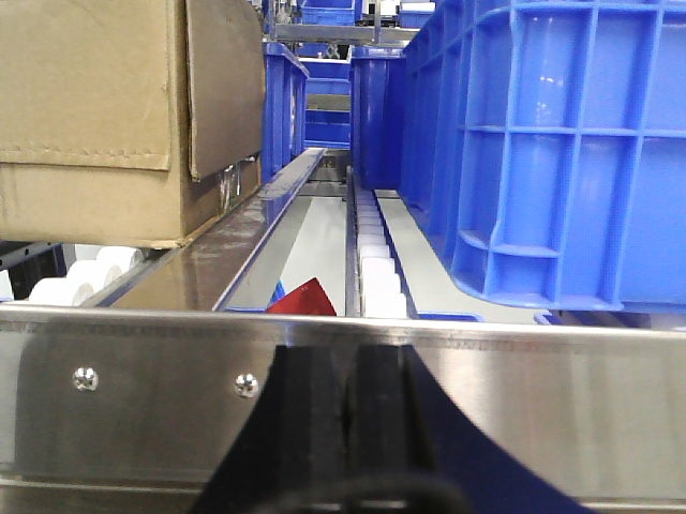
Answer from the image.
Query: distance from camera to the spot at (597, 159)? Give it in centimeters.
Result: 23.6 centimeters.
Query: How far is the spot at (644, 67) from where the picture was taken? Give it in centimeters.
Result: 22.3 centimeters.
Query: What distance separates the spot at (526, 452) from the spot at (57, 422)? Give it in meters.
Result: 0.174 meters.
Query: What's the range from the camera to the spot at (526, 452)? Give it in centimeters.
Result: 19.8 centimeters.
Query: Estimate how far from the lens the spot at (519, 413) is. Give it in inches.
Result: 7.7 inches.
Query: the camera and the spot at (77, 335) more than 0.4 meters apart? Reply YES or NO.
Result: NO.
